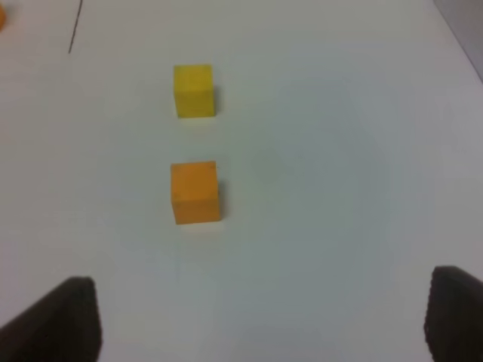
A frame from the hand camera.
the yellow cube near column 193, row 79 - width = 3.9 centimetres
